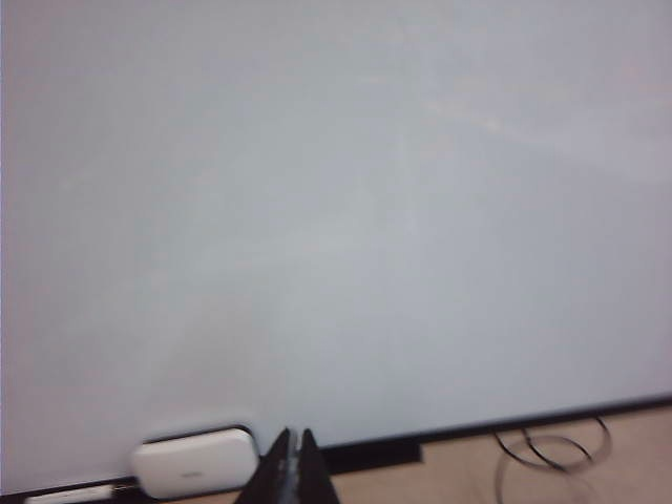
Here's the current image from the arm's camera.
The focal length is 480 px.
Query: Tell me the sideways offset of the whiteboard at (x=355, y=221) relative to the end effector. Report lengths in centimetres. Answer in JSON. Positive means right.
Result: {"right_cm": 1.4}
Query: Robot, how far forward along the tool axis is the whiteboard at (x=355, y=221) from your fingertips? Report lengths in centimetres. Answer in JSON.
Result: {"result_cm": 31.7}
